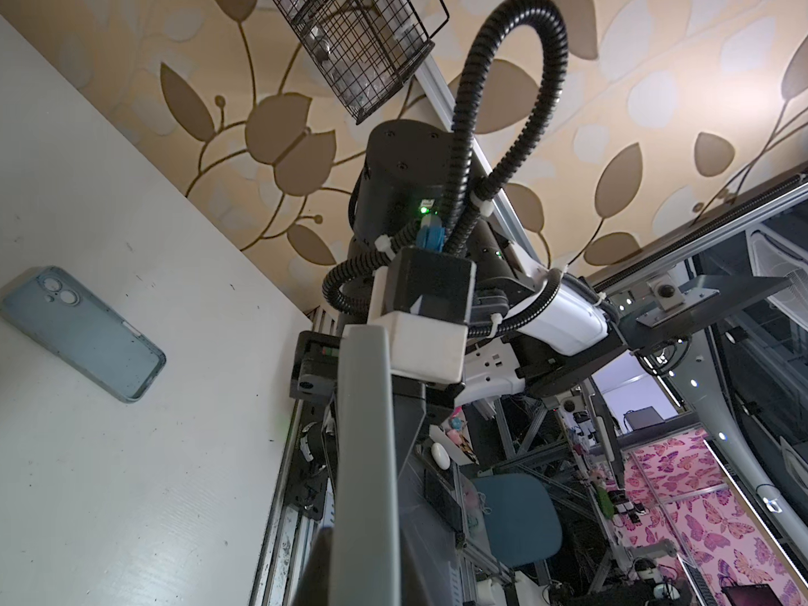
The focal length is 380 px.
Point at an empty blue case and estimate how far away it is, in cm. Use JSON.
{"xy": [82, 333], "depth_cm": 39.6}
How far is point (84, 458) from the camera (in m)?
0.351
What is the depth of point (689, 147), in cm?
59.2
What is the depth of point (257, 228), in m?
0.722
